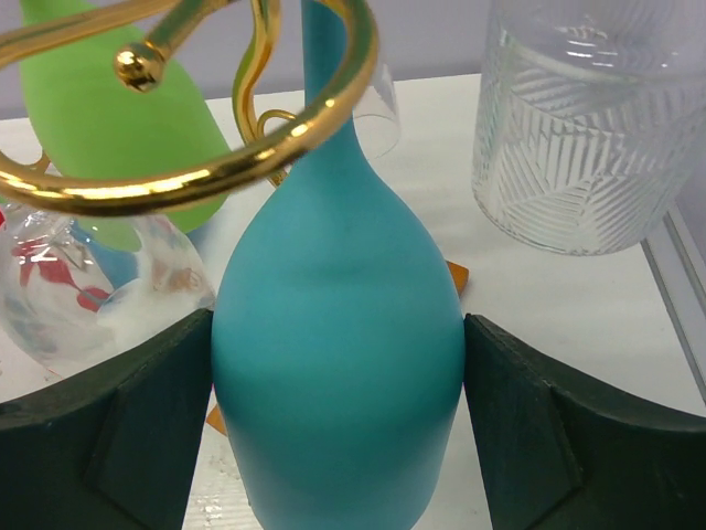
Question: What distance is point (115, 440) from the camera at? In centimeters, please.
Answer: That's 8.1 cm.

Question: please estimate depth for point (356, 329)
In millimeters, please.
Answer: 104 mm or so.

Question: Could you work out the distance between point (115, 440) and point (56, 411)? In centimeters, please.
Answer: Around 1.3 cm.

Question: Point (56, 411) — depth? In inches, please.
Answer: Maybe 2.8 in.

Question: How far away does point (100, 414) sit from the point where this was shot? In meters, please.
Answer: Looks like 0.077 m.

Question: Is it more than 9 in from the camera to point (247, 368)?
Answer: No.

